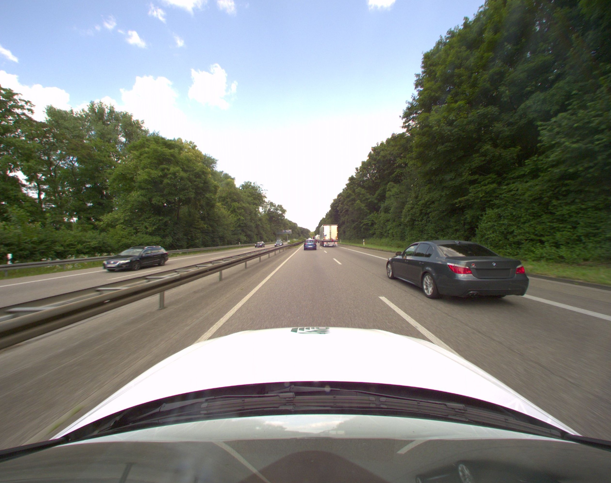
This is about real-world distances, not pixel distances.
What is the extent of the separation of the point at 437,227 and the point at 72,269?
1130 inches

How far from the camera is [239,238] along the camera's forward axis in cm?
5841

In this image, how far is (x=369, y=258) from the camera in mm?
17007

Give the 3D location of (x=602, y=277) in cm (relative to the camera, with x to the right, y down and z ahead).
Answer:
(905, 108, 714)

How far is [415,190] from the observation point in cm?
2515

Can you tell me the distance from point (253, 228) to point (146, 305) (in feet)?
221

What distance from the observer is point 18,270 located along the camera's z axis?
14.1 m

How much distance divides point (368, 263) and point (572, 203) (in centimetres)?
948

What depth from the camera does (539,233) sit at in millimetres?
11730

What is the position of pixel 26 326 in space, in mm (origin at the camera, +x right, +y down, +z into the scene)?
(-3430, 1031, 2934)

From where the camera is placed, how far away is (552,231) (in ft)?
37.0

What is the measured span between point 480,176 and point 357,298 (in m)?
18.7

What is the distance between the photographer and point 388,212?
1480 inches

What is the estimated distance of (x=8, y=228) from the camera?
16384mm

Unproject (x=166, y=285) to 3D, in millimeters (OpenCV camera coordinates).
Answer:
(-3302, 1043, 5648)

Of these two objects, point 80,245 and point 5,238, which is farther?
point 80,245

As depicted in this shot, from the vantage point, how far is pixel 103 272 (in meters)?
14.6

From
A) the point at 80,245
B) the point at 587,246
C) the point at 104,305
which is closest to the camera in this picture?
the point at 104,305

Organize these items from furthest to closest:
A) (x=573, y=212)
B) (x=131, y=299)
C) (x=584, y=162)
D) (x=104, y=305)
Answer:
(x=573, y=212) > (x=584, y=162) > (x=131, y=299) > (x=104, y=305)

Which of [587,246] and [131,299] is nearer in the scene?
[131,299]

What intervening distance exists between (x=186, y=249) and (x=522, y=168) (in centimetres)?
3880

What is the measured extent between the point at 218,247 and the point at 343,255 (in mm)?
29642

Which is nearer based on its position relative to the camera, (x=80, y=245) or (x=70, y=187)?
(x=80, y=245)
